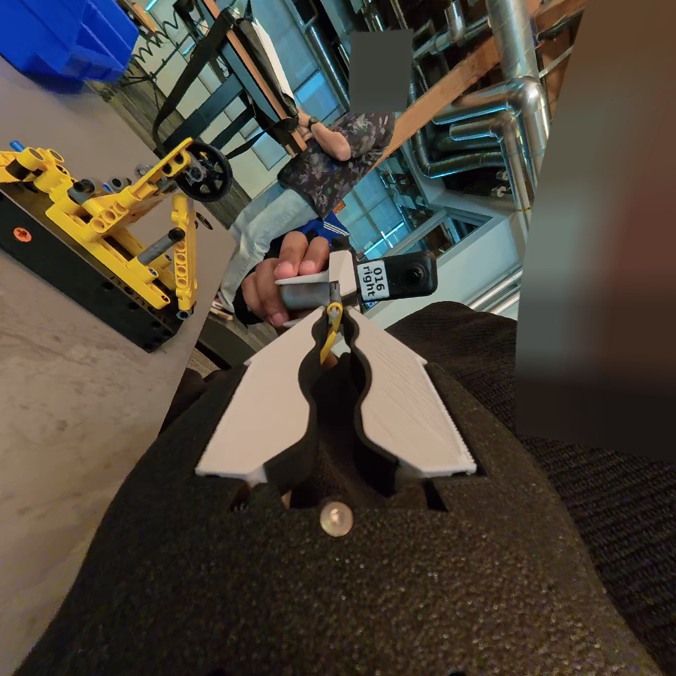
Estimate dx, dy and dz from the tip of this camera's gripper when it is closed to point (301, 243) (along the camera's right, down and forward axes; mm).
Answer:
(-32, -68, 94)

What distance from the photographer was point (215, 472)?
0.064 m

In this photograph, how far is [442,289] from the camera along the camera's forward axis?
3.113 m

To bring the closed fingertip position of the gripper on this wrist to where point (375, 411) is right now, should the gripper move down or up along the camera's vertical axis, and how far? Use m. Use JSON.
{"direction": "down", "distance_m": 0.035}

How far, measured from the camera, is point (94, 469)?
12.3cm

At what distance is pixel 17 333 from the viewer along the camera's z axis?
131 mm

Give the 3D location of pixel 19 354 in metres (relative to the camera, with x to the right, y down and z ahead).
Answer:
(-0.143, 0.007, 0.127)

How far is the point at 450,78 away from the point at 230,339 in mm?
3066

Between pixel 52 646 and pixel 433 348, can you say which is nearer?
pixel 52 646

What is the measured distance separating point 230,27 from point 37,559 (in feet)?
5.592

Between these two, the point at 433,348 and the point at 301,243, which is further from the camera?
the point at 433,348

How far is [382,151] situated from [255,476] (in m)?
2.096

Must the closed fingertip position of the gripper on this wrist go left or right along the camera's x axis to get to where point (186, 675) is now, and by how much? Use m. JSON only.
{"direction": "left", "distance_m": 0.019}

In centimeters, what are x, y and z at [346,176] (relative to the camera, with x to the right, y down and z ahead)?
(5.5, -99.3, 174.1)

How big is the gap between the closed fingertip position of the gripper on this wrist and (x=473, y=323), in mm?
235

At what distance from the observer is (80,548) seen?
0.105 m

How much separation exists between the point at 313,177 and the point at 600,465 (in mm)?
1835

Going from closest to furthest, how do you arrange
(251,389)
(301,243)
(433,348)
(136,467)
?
(136,467), (251,389), (301,243), (433,348)

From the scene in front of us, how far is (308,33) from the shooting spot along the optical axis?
475.7cm

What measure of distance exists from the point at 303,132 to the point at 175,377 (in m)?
1.967

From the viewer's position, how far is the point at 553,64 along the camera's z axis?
2.088 meters

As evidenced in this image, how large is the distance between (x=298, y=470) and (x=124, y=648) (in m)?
0.039

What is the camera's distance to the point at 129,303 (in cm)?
17.0

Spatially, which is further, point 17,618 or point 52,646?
point 17,618

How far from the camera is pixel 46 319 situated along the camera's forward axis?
14.7 centimetres

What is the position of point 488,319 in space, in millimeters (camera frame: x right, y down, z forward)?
(173, -21, 326)

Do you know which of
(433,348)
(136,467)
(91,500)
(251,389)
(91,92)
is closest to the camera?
(136,467)
